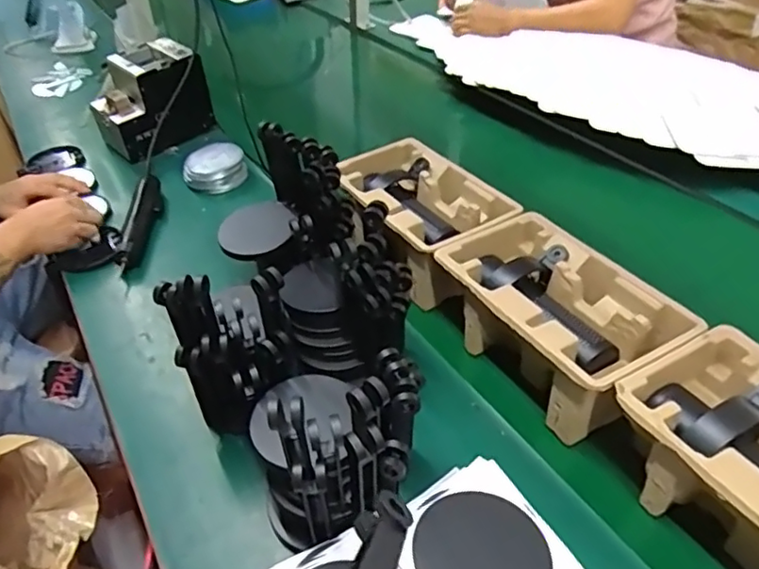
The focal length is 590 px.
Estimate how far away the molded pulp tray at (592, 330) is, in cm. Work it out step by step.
Endpoints: (442, 247), (620, 418)
Real size ≈ 26.0 cm
Size in the image = sqrt((620 - 442)^2 + (418 - 247)^2) = 247 px
Distance = focal length * real size / size in the image = 590 * 26.0 / 247 = 62.1 cm
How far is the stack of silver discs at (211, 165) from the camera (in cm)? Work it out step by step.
Endpoints: (182, 169), (247, 169)
Real size ≈ 11.1 cm
Size in the image = 247 - 182 = 65 px
Distance = focal length * real size / size in the image = 590 * 11.1 / 65 = 100.8 cm
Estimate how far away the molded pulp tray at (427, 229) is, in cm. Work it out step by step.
Endpoints: (339, 164), (523, 210)
Real size ≈ 25.0 cm
Size in the image = sqrt((523 - 339)^2 + (210 - 164)^2) = 190 px
Distance = focal length * real size / size in the image = 590 * 25.0 / 190 = 77.6 cm
